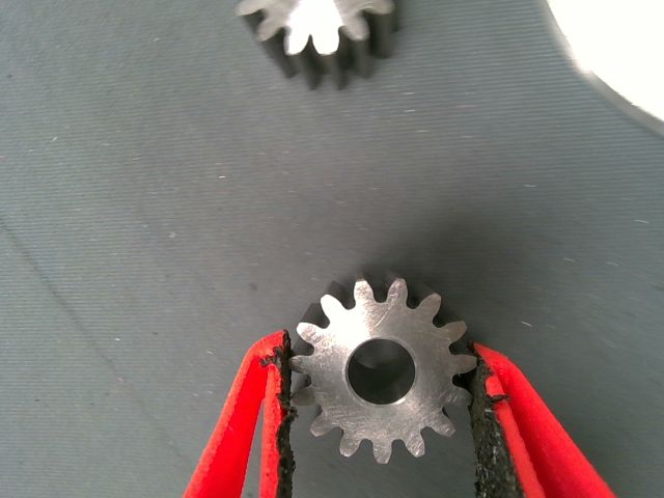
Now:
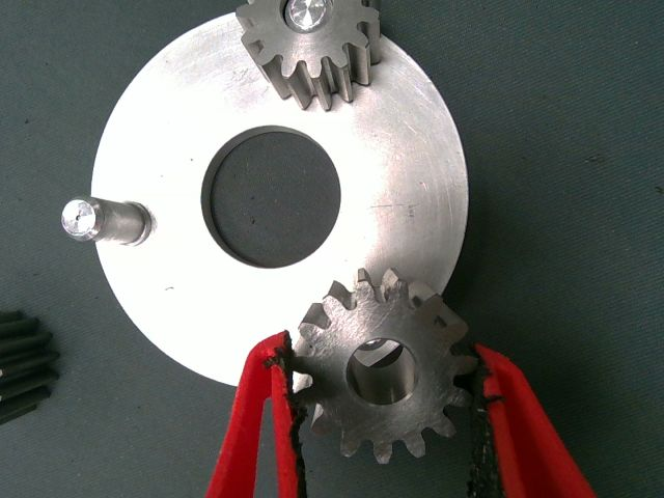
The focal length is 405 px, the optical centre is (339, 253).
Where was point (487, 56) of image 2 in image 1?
out of view
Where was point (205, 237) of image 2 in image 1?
out of view
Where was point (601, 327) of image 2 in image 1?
out of view
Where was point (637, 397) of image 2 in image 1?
out of view
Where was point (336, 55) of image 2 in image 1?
moved
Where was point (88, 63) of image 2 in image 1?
out of view
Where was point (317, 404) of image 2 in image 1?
on the gripper
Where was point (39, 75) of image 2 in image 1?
out of view
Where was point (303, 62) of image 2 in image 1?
moved
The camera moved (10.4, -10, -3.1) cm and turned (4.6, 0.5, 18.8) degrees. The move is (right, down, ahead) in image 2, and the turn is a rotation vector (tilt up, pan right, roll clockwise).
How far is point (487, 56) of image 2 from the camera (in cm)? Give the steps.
Match in image 1: out of view, so can't triangulate
Depth by eye ≈ 14.0 cm
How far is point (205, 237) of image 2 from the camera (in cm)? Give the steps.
Match in image 1: out of view, so can't triangulate
Depth by eye ≈ 14.1 cm
